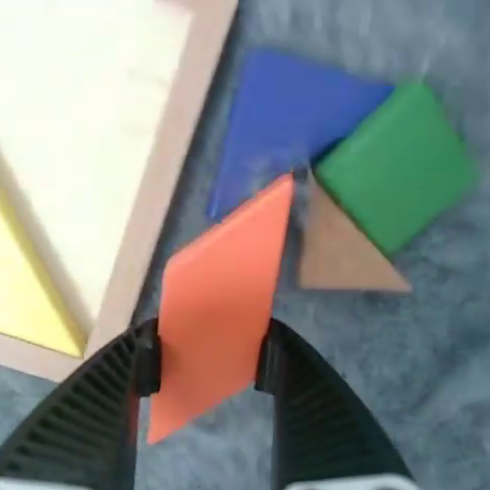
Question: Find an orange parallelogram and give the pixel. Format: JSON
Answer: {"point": [218, 291]}

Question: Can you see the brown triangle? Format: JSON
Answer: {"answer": true}

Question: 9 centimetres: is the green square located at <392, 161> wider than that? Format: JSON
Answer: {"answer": false}

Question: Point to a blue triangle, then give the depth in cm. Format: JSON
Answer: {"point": [290, 117], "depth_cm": 13.4}

